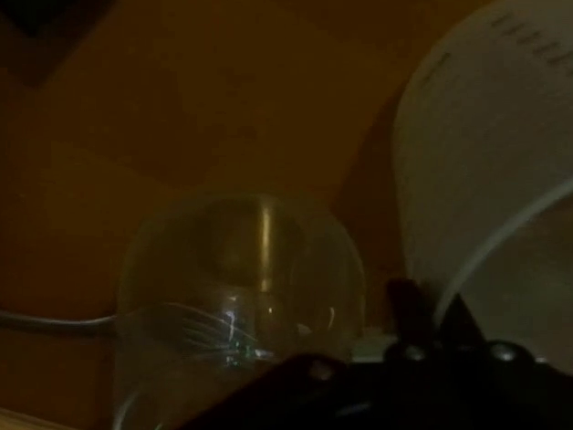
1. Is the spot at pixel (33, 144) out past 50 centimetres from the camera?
no
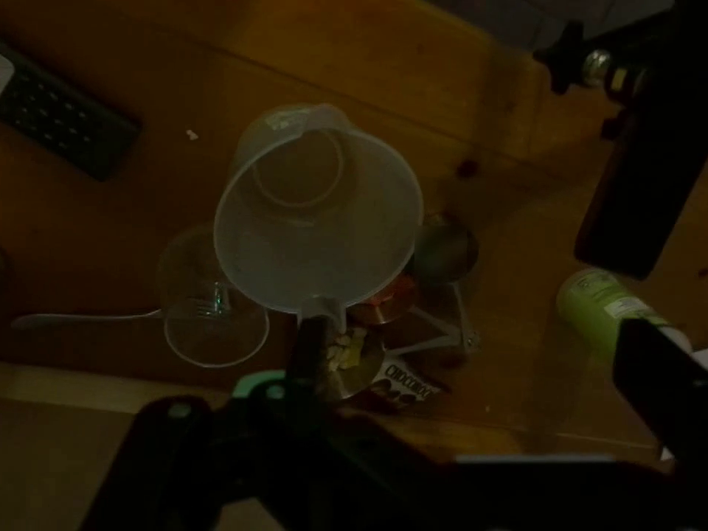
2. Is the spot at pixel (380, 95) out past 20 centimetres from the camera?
yes
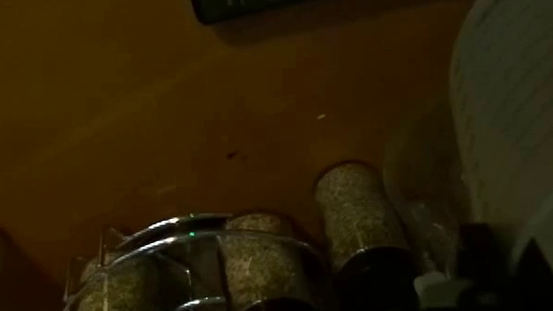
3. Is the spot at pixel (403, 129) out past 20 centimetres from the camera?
yes
